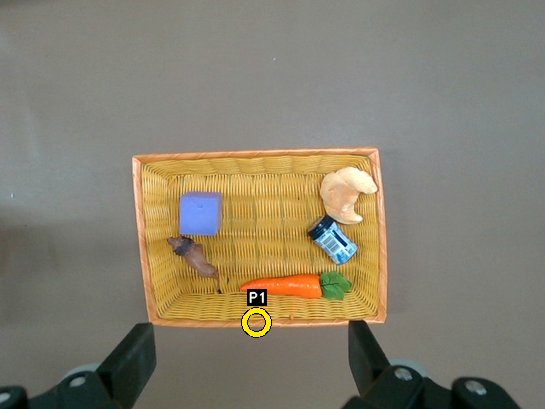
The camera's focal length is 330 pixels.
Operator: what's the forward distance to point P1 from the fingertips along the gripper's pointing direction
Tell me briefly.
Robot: 14.1 inches along the approach axis.
